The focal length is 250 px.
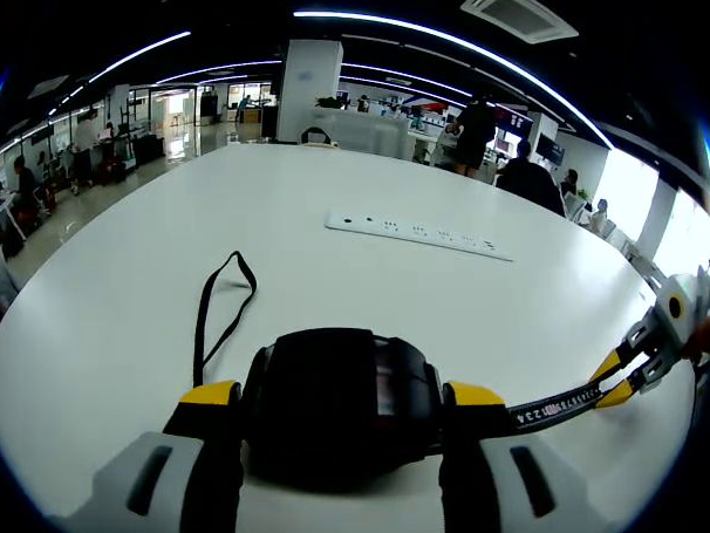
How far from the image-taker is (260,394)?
2.93 inches

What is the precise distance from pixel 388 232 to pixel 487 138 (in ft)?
8.891

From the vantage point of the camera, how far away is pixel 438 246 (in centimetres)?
32.5

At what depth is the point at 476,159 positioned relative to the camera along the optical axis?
235.9cm

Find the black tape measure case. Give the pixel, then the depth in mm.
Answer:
[340, 400], 64 mm

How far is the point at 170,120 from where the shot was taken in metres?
3.591

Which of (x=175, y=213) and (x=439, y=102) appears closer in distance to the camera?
(x=175, y=213)

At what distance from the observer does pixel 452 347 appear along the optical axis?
186 millimetres

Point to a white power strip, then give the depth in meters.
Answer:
(420,234), 0.340 meters

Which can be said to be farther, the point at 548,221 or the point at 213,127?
the point at 213,127

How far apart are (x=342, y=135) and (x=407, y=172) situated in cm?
36.0

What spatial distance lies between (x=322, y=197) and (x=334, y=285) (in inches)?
8.55

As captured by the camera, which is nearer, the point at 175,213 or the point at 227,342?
the point at 227,342

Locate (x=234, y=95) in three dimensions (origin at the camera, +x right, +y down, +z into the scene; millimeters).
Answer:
(-2786, -4034, 4255)

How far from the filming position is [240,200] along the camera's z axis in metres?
0.347

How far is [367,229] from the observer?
1.069ft

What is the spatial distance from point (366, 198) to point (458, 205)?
0.226 metres

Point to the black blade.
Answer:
(559, 407)

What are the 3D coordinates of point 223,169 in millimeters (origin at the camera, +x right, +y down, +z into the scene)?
(-302, -226, 480)

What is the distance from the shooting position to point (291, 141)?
4495mm
